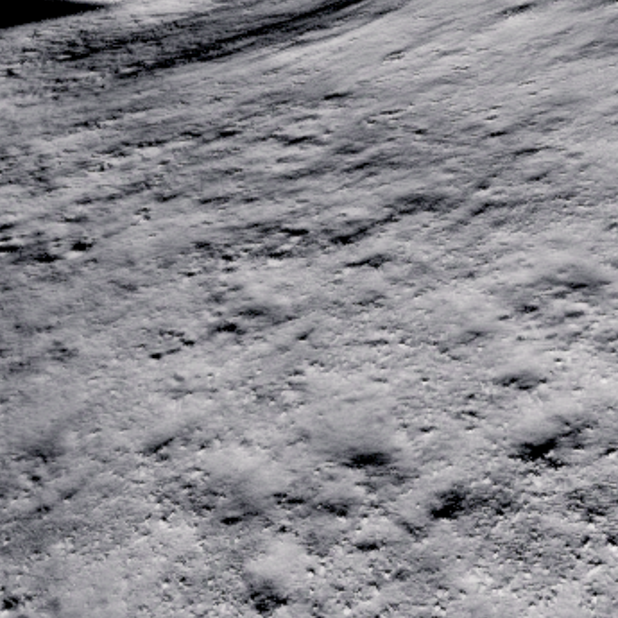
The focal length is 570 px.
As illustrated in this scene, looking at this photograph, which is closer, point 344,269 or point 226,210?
point 344,269

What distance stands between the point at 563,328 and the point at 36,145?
24.5m

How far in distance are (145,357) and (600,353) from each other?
26.7 ft

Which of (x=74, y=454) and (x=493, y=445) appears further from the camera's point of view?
(x=74, y=454)

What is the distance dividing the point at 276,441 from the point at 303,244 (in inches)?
188

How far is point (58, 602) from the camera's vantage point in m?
8.61

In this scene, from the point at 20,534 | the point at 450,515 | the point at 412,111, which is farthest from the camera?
the point at 412,111

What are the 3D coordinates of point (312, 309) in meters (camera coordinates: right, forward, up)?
(0.12, 10.78, 0.07)

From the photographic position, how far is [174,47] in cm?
3720

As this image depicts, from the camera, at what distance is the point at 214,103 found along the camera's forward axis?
2261cm

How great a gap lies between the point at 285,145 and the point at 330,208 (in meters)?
4.45

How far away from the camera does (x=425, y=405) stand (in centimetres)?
827

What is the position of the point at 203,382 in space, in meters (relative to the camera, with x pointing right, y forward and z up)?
(-1.71, 10.55, -1.15)

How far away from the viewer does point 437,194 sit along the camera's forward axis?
11.7m

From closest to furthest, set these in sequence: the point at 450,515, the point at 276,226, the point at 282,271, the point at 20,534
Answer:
the point at 450,515 < the point at 20,534 < the point at 282,271 < the point at 276,226

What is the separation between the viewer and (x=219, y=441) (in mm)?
9437

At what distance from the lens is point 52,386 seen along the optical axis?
12.2 meters

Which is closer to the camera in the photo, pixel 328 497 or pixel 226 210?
pixel 328 497

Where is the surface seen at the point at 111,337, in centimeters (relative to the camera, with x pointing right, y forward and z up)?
(-386, 1263, -44)

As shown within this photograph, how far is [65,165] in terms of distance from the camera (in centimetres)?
2237

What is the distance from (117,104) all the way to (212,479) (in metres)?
23.6

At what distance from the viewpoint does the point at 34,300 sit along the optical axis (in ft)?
49.2

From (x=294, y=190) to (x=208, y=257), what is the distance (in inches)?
107
